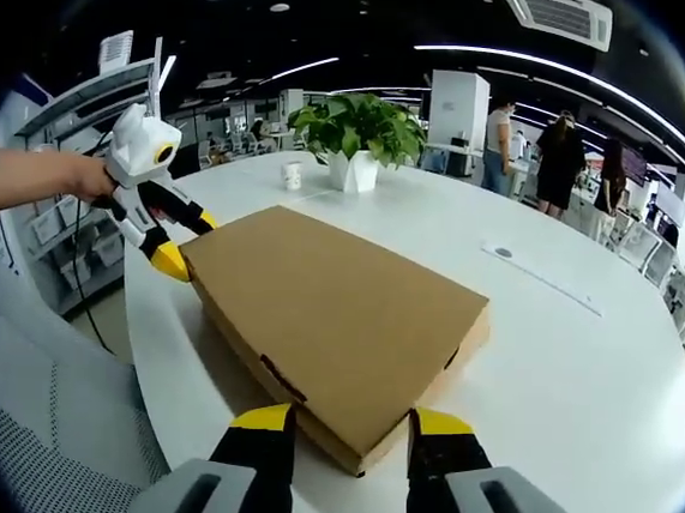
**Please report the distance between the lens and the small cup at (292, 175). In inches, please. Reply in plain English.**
About 29.5 inches from the camera.

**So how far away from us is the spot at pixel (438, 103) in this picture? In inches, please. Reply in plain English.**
That's 182.5 inches.

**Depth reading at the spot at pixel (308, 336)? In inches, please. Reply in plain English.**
5.5 inches.

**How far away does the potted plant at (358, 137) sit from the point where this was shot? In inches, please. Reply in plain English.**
Maybe 22.4 inches.

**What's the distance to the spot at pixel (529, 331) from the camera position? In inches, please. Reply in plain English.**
Roughly 10.3 inches from the viewpoint.

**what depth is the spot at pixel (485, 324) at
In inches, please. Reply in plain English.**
The spot at pixel (485, 324) sits about 6.4 inches away.

